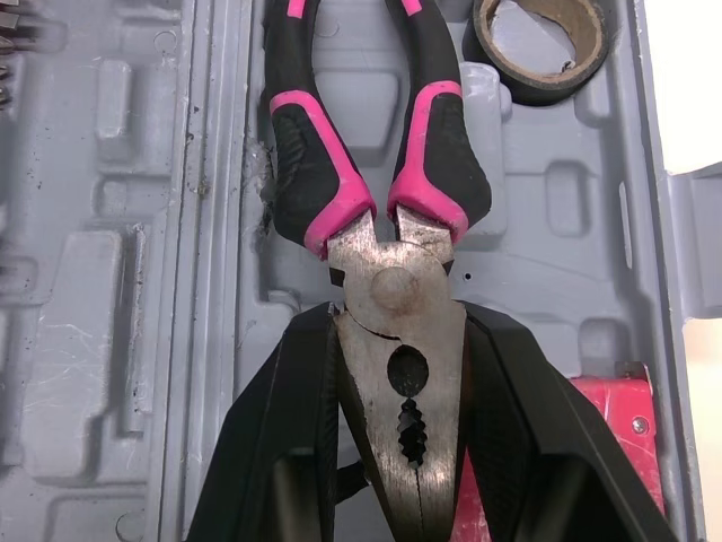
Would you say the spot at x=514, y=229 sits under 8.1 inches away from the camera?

yes

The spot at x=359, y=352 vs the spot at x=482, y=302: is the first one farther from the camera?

no

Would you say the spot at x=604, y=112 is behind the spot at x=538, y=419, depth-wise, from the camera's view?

yes

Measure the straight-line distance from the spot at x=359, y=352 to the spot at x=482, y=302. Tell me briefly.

Around 2.2 inches, point to point.

